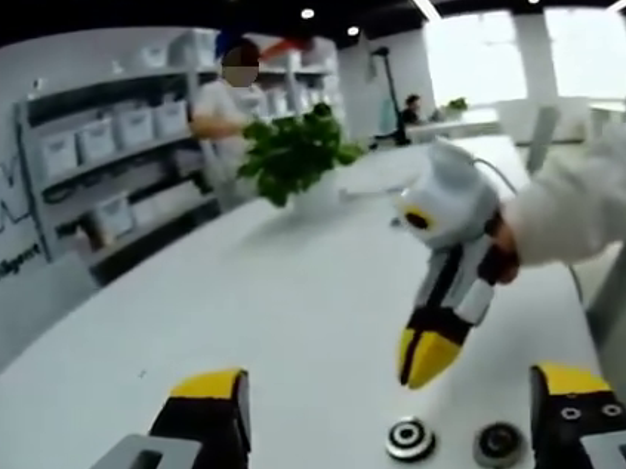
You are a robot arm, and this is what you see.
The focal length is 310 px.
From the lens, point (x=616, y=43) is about 2483 mm away.
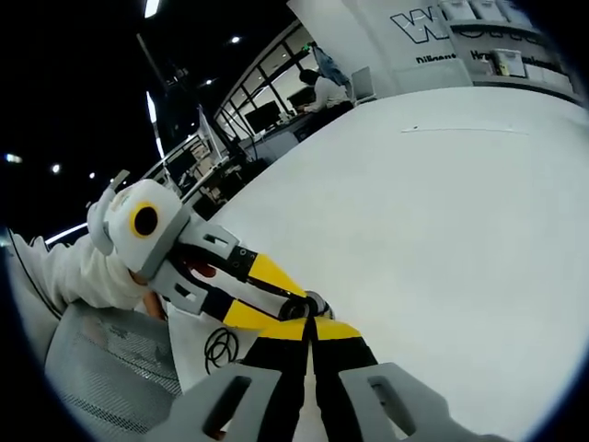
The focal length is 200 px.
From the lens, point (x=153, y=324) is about 234 mm away.
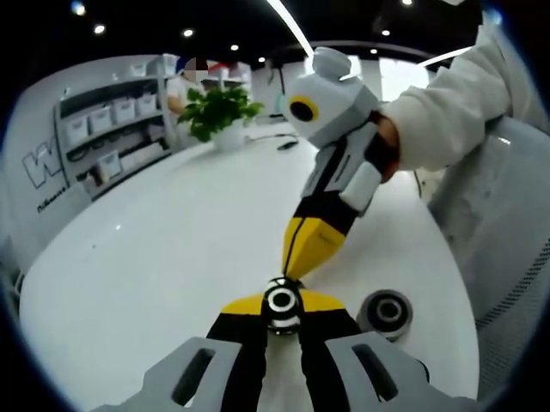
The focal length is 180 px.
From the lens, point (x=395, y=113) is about 127 mm away.
